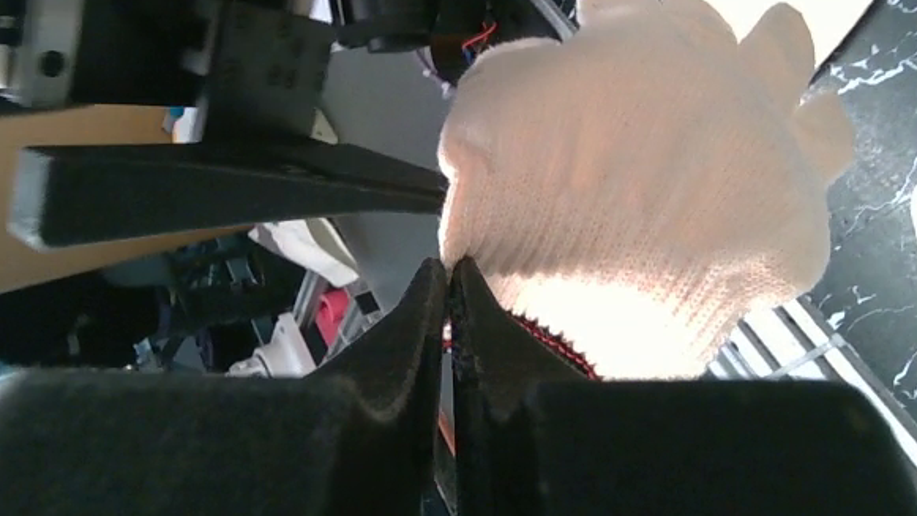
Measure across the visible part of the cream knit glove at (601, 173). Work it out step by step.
True span ~ 9.5 cm
Edge pixels: (440, 143), (826, 217)
Span in the image = sqrt((826 - 440)**2 + (217 - 143)**2) = 393 px
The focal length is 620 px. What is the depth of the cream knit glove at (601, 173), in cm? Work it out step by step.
Depth = focal length * true span / span in the image = 620 * 9.5 / 393 = 15.0 cm
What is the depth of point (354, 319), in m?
0.93
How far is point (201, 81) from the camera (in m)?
0.17
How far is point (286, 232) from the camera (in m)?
0.90
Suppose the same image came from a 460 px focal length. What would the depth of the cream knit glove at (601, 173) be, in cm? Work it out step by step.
Depth = focal length * true span / span in the image = 460 * 9.5 / 393 = 11.1 cm
